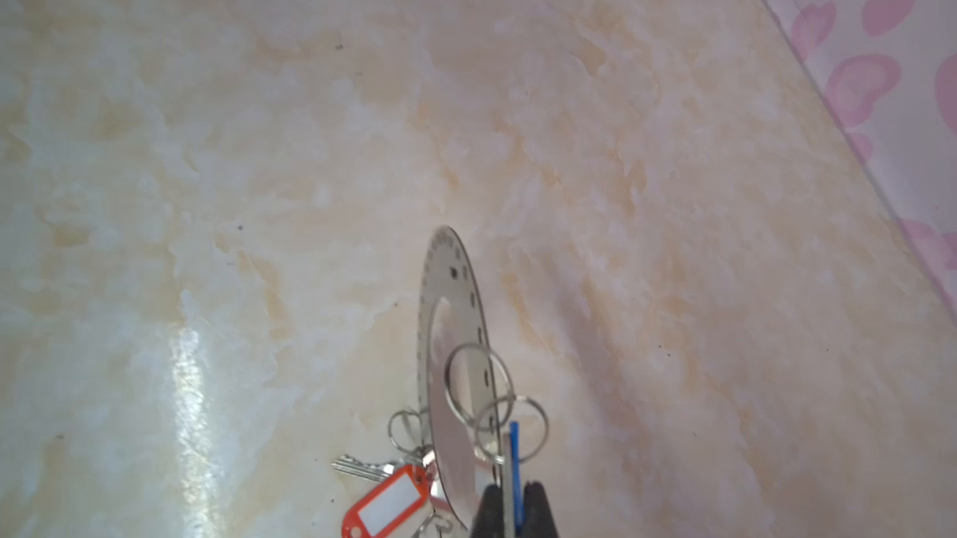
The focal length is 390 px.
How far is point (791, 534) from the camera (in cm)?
24.3
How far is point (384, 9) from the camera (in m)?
0.309
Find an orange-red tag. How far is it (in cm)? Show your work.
Pixel: (384, 508)
Edge pixels: (371, 491), (400, 524)
Span in pixels = √((400 − 371)² + (524 − 491)²) = 44 px
True span ≈ 2.2 cm
Distance = focal length × true span ÷ span in pixels = 390 × 2.2 ÷ 44 = 19.5 cm
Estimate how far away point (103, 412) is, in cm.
19.9
